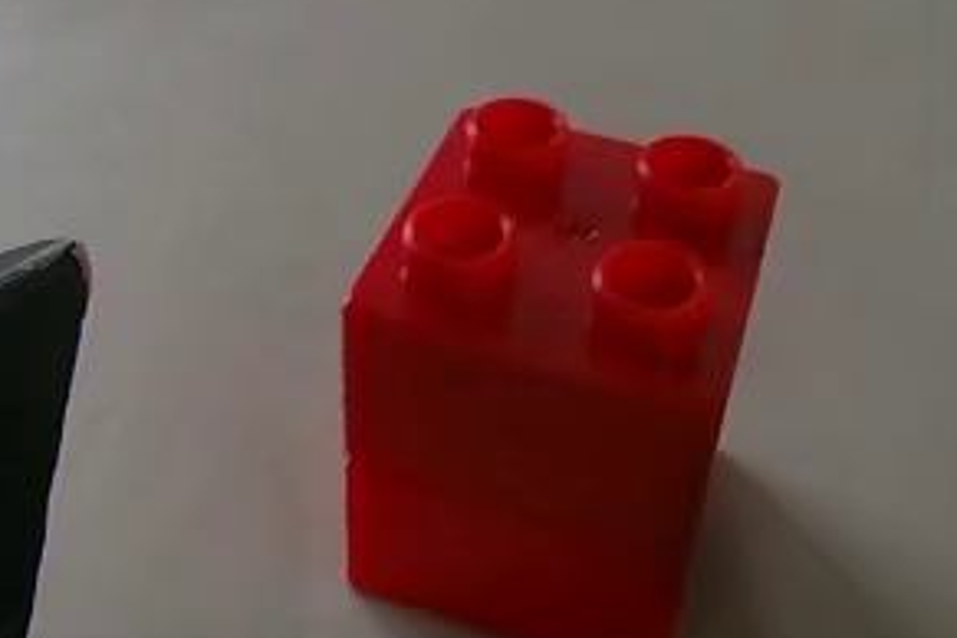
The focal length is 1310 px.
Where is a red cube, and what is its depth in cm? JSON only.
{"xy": [560, 383], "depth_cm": 10.3}
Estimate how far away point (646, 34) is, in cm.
20.6
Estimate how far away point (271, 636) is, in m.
0.122
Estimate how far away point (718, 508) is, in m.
0.133
